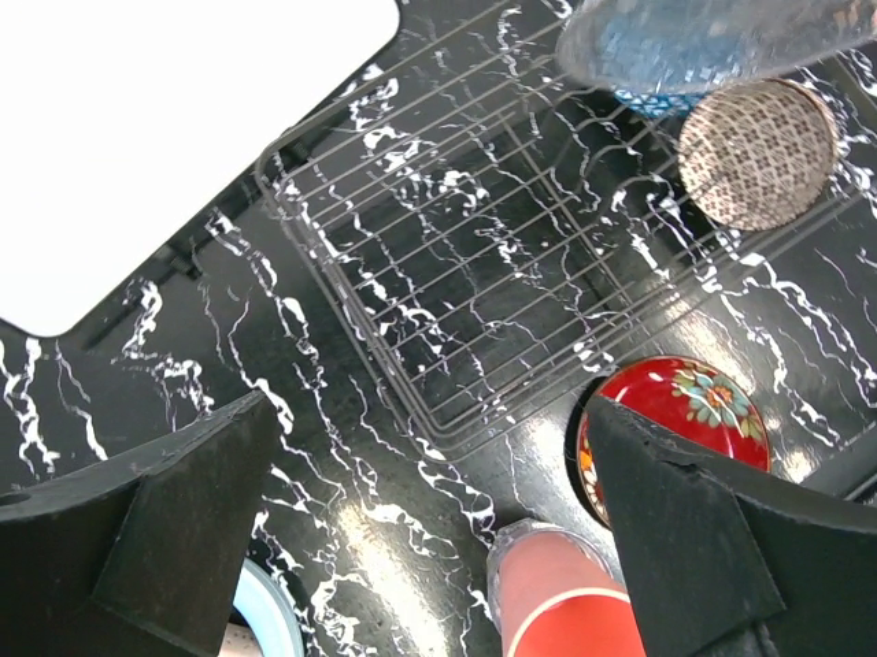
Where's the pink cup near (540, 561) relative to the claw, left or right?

Right

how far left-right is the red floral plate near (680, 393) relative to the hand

20.2 cm right

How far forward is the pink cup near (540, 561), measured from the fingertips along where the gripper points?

Roughly 2.0 cm

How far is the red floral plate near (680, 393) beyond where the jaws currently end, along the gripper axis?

Roughly 17.1 cm

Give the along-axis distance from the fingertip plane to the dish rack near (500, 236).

Roughly 29.3 cm

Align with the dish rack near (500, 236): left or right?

Right

